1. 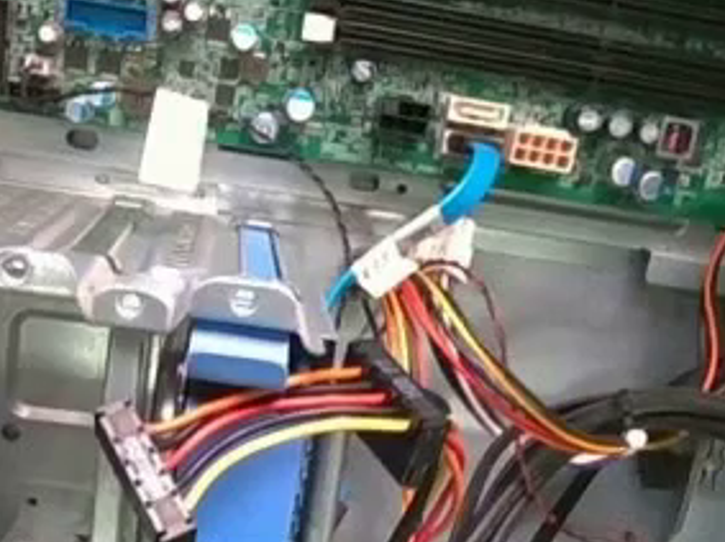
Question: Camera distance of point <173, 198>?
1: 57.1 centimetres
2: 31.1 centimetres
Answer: 2

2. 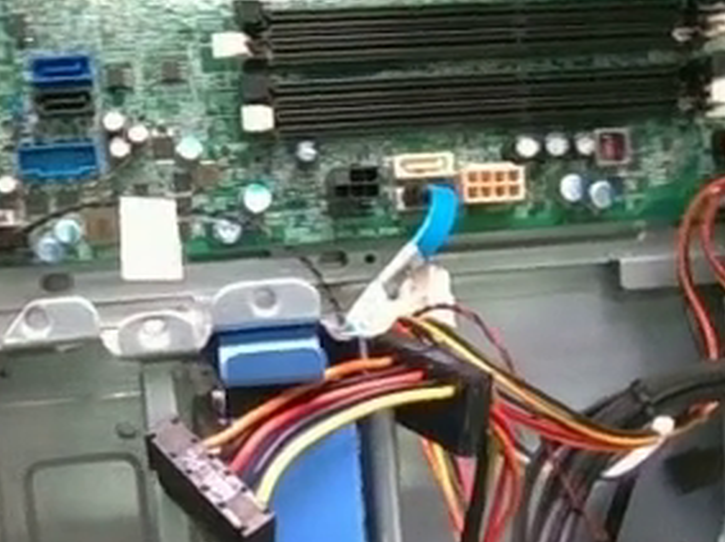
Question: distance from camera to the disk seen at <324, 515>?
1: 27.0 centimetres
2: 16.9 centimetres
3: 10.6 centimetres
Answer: 2

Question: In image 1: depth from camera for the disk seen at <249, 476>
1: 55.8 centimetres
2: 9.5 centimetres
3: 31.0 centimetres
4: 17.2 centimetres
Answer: 4

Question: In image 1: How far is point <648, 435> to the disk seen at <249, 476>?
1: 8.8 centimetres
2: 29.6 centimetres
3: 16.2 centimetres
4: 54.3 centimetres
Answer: 3

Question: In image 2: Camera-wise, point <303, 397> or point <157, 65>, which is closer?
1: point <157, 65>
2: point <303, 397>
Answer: 2

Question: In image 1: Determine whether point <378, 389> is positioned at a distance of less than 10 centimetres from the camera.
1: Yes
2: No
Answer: 2

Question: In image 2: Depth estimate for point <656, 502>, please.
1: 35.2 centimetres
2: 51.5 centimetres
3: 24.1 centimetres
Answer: 1

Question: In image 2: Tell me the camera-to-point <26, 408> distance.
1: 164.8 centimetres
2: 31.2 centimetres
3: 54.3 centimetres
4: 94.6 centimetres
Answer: 2

